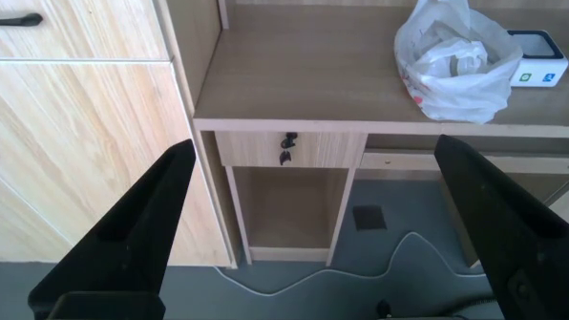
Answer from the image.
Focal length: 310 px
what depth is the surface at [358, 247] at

roughly 1022 millimetres

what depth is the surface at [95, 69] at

roughly 450 millimetres

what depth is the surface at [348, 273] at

roughly 973 millimetres

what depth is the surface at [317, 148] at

roughly 586 millimetres

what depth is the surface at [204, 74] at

roughly 587 millimetres

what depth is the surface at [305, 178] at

roughly 1074 millimetres

